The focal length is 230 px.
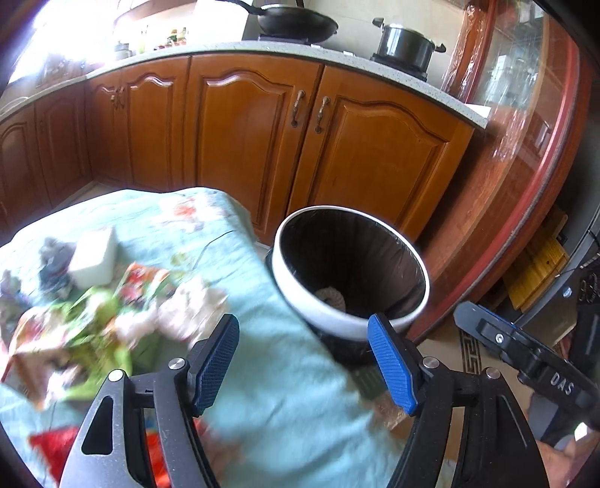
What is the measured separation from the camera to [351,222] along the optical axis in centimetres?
36.2

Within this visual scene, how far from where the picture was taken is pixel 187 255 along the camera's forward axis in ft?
0.820

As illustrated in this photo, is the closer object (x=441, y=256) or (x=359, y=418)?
(x=359, y=418)

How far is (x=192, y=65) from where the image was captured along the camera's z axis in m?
0.543

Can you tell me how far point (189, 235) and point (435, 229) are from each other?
78.9cm

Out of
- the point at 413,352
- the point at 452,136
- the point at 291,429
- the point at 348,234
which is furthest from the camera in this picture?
the point at 452,136

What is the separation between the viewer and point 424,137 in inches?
20.81

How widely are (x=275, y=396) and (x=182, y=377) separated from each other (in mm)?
122

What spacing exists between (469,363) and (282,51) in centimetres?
142.9

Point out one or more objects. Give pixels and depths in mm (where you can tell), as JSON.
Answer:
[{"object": "teal flowered cloth", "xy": [281, 393], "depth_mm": 164}, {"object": "pot", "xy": [405, 45]}, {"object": "glass-fronted cabinet", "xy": [525, 112]}, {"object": "wok", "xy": [296, 22]}, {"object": "white block", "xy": [93, 255]}, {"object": "white-rimmed bin", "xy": [337, 317], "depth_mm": 213}]

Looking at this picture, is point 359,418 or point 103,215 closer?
point 359,418

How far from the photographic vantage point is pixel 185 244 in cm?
26.1

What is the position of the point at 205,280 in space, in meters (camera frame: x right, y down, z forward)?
(-0.102, 0.029, 0.234)

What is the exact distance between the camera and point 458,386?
61 mm

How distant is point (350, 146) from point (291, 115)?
19.2 centimetres

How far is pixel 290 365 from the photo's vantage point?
18.5 centimetres

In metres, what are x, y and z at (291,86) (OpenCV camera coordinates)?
(-0.027, -0.469, 0.541)

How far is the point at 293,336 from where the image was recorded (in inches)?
8.12
